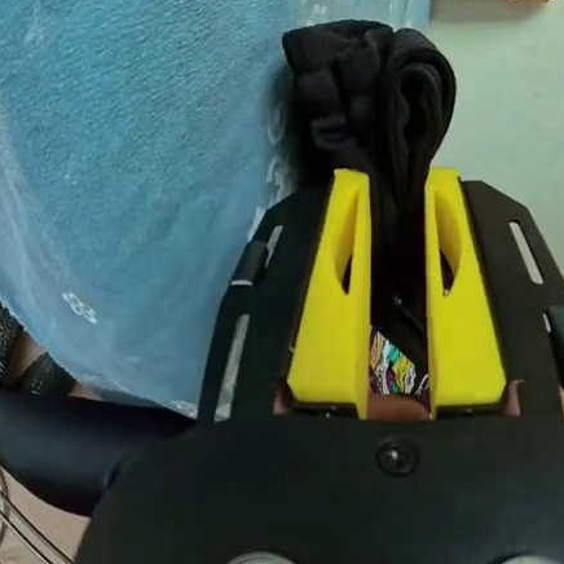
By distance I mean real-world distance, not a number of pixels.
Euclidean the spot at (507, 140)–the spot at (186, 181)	115 centimetres
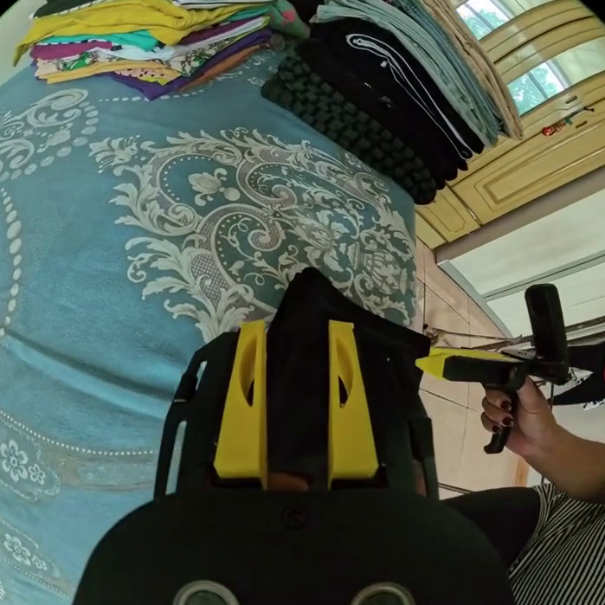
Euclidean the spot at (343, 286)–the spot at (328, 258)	4 centimetres
